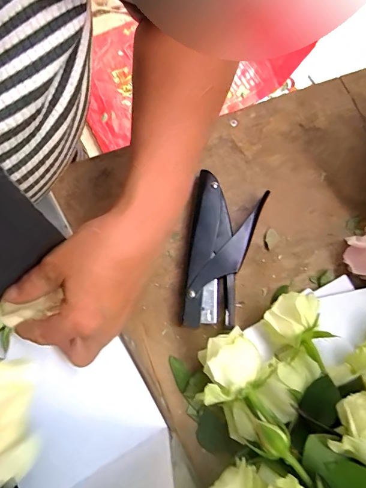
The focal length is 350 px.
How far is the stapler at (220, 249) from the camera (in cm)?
34.1
